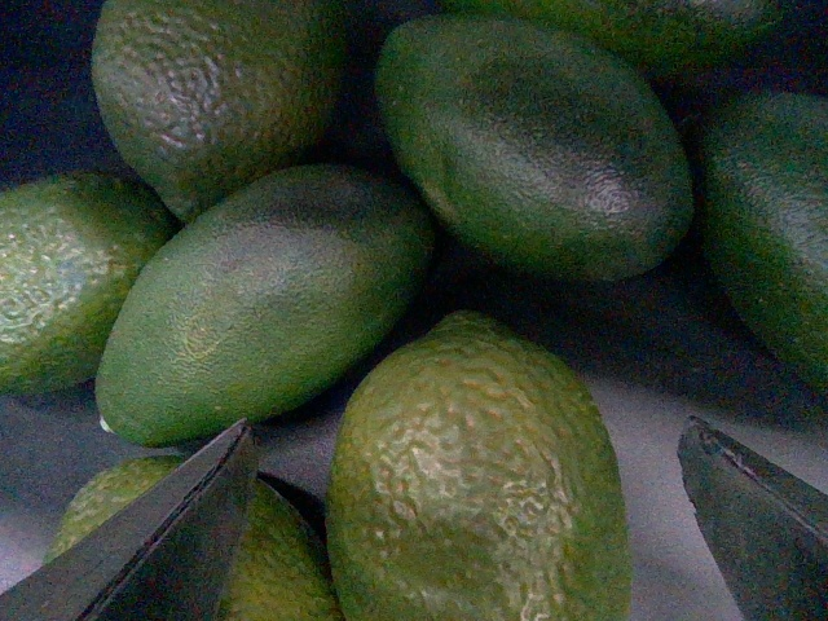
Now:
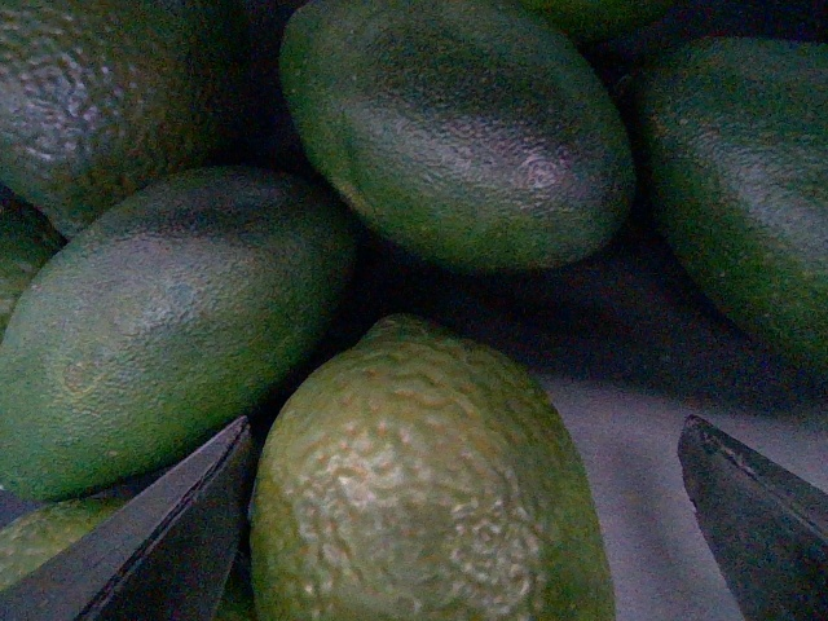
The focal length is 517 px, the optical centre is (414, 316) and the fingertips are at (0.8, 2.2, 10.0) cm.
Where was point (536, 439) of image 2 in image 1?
[580, 435]
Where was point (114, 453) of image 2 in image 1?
[218, 408]
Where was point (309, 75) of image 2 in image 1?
[414, 92]
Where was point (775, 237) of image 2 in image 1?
[813, 273]
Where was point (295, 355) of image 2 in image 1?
[377, 337]
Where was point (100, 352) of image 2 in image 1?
[221, 320]
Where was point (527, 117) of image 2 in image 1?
[611, 152]
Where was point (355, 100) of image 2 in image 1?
[459, 121]
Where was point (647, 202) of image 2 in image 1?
[699, 232]
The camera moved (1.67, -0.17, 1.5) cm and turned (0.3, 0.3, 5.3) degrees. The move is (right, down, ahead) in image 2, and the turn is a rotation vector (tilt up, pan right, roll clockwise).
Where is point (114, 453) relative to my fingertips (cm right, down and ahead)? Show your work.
Match in image 1: (218, 408)
Lens distortion: small
Corrected for the turn = (218, 408) rotated by (-0.3, -0.3, -5.3) degrees = (224, 429)
Shift in x = 224 - 114 = 110 px
Pixels from centre = 224 - 414 = -190 px
Depth = (focal length · move right - pixels from centre · move ahead) / shift = (517 · 1.67 - (-190) · 1.5) / 110 = (863.39 - (-285)) / 110 = 1148.39 / 110 = 10.4 cm
Right of the camera = (x - centre x) · depth / focal length = (114 - 414) · 10.4 / 517 = -6.0 cm
Down from the camera = (y - centre y) · depth / focal length = (453 - 316) · 10.4 / 517 = 2.8 cm
From the fingertips = (right, down, depth) - fingertips = (-6.0, 2.8, 10.4) - (0.8, 2.2, 10.0) = (-6.8, 0.6, 0.4) cm
Would the fingertips close on that exact spot? no
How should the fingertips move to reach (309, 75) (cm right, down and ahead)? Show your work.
Match in image 1: (414, 92)
Lens distortion: small
Corrected for the turn = (414, 92) rotated by (-0.3, -0.3, -5.3) degrees = (391, 96)
Shift in x = 391 - 309 = 82 px
Pixels from centre = 391 - 414 = -23 px
Depth = (focal length · move right - pixels from centre · move ahead) / shift = (517 · 1.67 - (-23) · 1.5) / 82 = (863.39 - (-34.5)) / 82 = 897.89 / 82 = 10.9 cm
Right of the camera = (x - centre x) · depth / focal length = (309 - 414) · 10.9 / 517 = -2.2 cm
Down from the camera = (y - centre y) · depth / focal length = (75 - 316) · 10.9 / 517 = -5.1 cm
From the fingertips = (right, down, depth) - fingertips = (-2.2, -5.1, 10.9) - (0.8, 2.2, 10.0) = (-3.0, -7.3, 0.9) cm
Would the fingertips close on that exact spot? no
